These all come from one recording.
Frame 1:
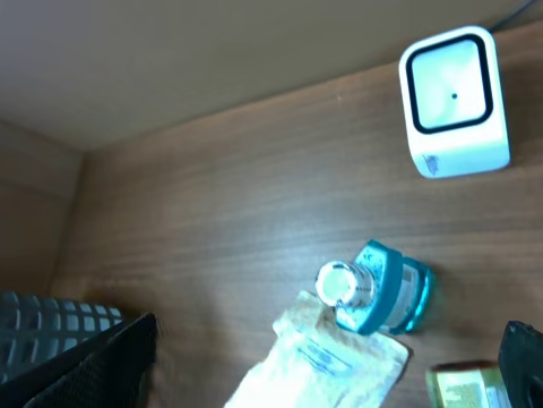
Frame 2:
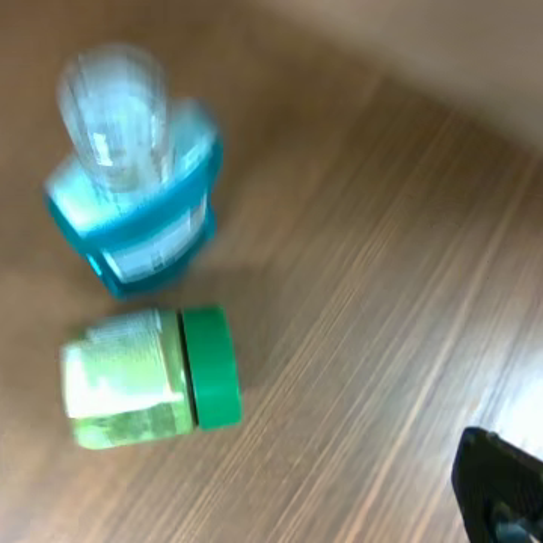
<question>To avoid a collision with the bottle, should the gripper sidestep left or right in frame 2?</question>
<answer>Right.</answer>
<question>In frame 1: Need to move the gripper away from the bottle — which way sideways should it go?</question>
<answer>Left.</answer>
